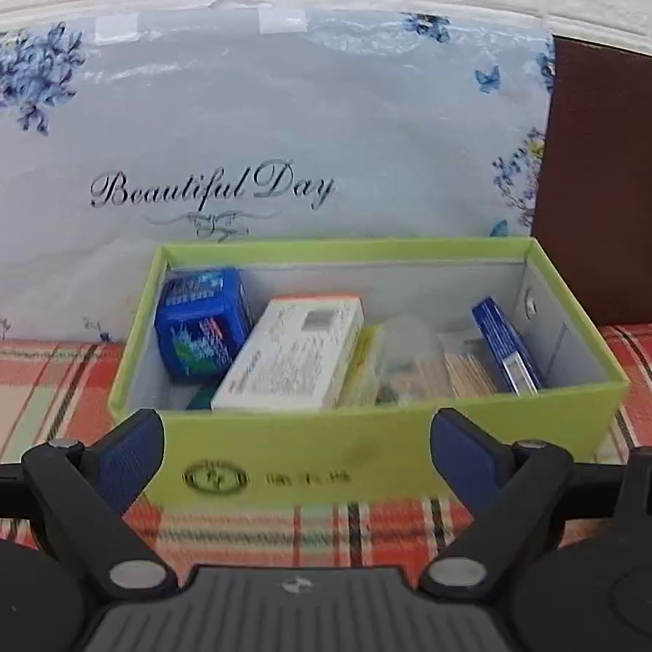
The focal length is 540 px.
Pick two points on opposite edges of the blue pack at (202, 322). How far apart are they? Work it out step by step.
True span ~ 7.5 cm
Opposite edges: (195, 272), (211, 380)
Apparent span = sqrt((211 - 195)**2 + (380 - 272)**2) = 109 px
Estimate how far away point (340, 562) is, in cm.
27.0
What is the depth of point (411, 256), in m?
0.385
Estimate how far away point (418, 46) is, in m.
0.319
